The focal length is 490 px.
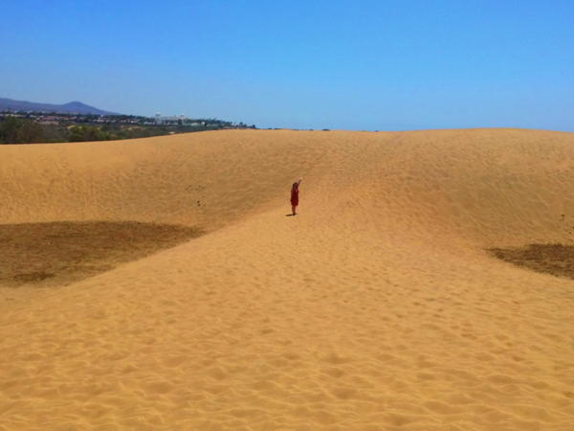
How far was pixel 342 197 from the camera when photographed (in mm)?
18141

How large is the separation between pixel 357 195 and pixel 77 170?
15.4 meters

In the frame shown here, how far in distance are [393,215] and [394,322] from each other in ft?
32.4

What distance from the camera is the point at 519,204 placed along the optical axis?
17.9 m

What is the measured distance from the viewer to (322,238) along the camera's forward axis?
13062 mm

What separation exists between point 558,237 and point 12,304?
15808mm

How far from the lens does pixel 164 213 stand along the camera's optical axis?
70.8 ft

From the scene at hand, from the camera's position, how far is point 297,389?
16.1 ft

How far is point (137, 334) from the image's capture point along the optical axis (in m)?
6.85

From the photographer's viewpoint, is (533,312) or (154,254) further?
(154,254)

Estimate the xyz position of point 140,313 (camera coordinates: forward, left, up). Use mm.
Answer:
(7652, 2295, -1533)

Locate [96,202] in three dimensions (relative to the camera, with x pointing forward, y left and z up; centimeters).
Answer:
(2275, 887, 60)

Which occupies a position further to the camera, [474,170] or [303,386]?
[474,170]

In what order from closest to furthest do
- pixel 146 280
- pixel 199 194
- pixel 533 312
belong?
pixel 533 312 < pixel 146 280 < pixel 199 194

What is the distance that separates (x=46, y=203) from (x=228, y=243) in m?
13.7

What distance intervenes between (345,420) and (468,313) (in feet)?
12.3

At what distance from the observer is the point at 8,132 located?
47812 millimetres

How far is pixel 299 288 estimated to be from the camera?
8.72 metres

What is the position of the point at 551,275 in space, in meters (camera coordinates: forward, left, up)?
(11.35, -6.13, -1.39)

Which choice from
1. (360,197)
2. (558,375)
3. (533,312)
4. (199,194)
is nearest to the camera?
(558,375)

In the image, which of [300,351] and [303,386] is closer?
[303,386]

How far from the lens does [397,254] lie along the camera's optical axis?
39.1 feet

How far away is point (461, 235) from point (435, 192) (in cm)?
289
